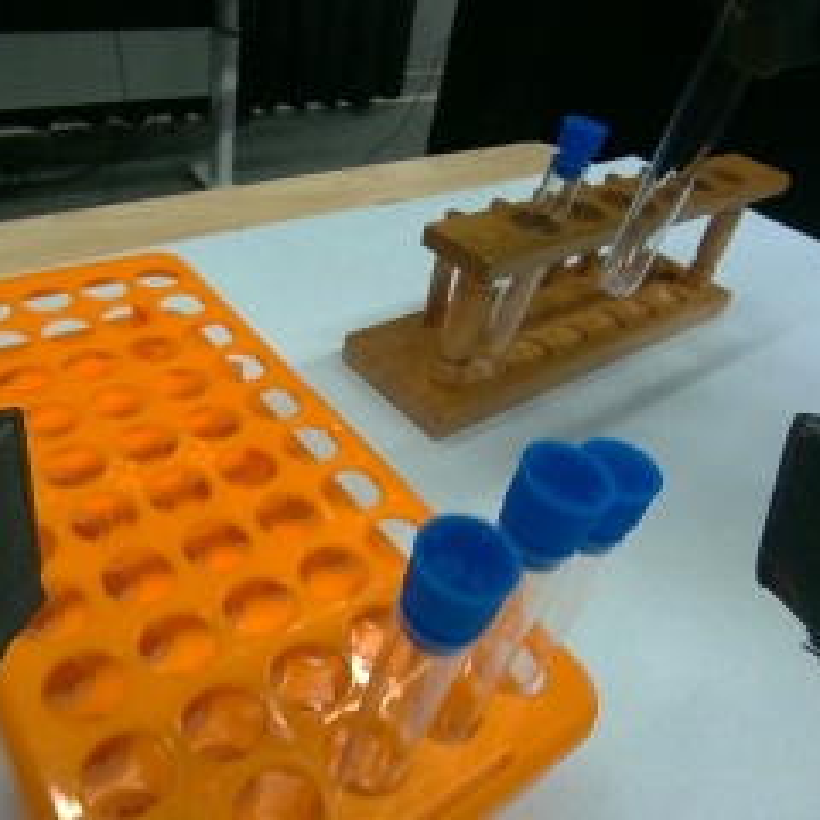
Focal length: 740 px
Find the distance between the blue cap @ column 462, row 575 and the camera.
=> The depth of the blue cap @ column 462, row 575 is 11.0 cm.
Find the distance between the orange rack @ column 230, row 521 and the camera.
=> The depth of the orange rack @ column 230, row 521 is 20.5 cm.
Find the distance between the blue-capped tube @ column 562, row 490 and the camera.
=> The depth of the blue-capped tube @ column 562, row 490 is 12.2 cm.
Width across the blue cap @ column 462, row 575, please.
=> To fit around the blue cap @ column 462, row 575, the fingers should spread 1.4 cm.
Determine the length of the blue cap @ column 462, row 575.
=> The overall length of the blue cap @ column 462, row 575 works out to 2.1 cm.
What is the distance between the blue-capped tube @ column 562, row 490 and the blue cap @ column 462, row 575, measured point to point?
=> As the crow flies, the blue-capped tube @ column 562, row 490 to the blue cap @ column 462, row 575 is 2.5 cm.
